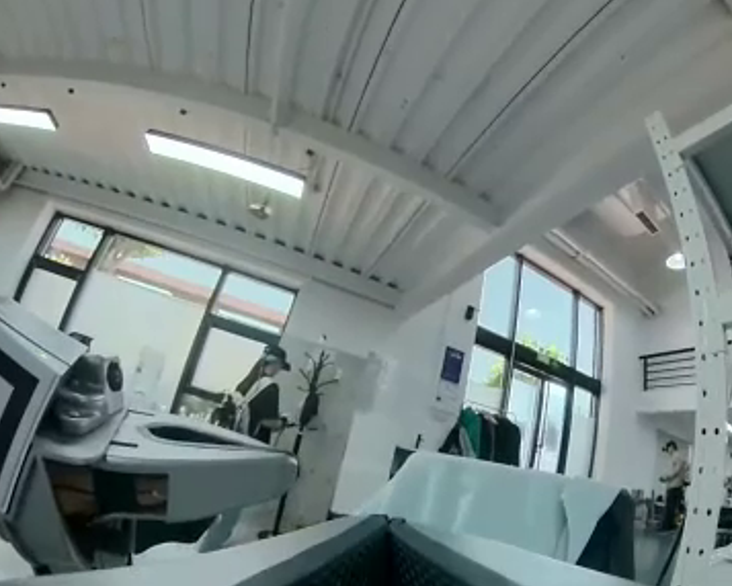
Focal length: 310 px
Say which is more distant from the camera: the clothing at pixel (505, 498) or the spot at (525, 294).
A) the spot at (525, 294)
B) the clothing at pixel (505, 498)
A) the spot at (525, 294)
what is distance of the spot at (396, 93) to the camera
A) 1.7 metres
B) 1.1 metres
A) 1.7 metres
What's the depth to the spot at (384, 476)?
A) 2.7 metres
B) 8.9 metres
C) 4.9 metres
A) 2.7 metres
Estimate the real-world distance between the spot at (525, 294) and the clothing at pixel (505, 498).
A) 1.4 metres
B) 2.8 metres
C) 5.5 metres
D) 10.7 metres
C) 5.5 metres
How far does the camera sit from the spot at (632, 351)?
A) 5.2 metres
B) 3.6 metres
A) 5.2 metres
please estimate depth for the spot at (396, 326)
A) 1.9 metres
B) 1.0 metres
C) 7.6 metres
D) 3.8 metres
D) 3.8 metres
Please report how much more distance separates the camera from the spot at (138, 394) than from the spot at (298, 181).
A) 0.3 metres
B) 0.1 metres
C) 0.4 metres
C) 0.4 metres
